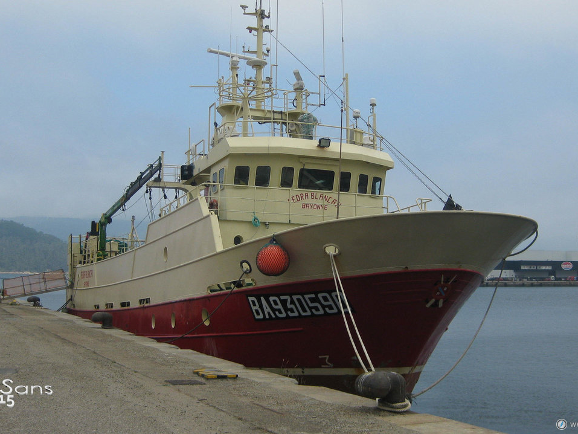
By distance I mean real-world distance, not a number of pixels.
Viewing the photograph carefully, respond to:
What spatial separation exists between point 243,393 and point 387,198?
7.11 metres

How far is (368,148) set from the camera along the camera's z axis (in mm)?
13189

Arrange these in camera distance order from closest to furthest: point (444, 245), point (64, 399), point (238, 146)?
point (64, 399)
point (444, 245)
point (238, 146)

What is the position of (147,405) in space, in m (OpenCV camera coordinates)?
(-1.48, 1.97, 6.36)

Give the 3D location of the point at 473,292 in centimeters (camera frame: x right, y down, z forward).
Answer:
(311, 127, 1030)

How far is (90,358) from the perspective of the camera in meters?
9.50

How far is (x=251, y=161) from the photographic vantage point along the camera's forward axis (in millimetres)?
12519

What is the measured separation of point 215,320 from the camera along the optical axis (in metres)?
11.2

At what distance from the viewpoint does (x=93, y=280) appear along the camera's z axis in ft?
70.2

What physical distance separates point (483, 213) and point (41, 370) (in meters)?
6.44

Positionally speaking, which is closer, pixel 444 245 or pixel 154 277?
pixel 444 245

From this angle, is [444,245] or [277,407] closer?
[277,407]

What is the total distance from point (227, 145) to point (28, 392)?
683 cm

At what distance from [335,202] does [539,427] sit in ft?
21.5

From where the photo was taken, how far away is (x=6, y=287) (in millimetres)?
26746

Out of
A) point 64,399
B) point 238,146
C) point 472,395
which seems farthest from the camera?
point 472,395

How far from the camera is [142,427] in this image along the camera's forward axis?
18.0 feet

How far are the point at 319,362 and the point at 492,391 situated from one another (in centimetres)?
871

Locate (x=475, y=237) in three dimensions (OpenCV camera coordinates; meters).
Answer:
(2.71, 0.29, 8.90)

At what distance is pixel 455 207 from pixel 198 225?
499 centimetres

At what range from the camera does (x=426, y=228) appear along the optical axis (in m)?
8.65

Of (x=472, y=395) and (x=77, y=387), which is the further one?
(x=472, y=395)

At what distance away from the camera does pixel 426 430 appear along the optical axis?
18.8ft
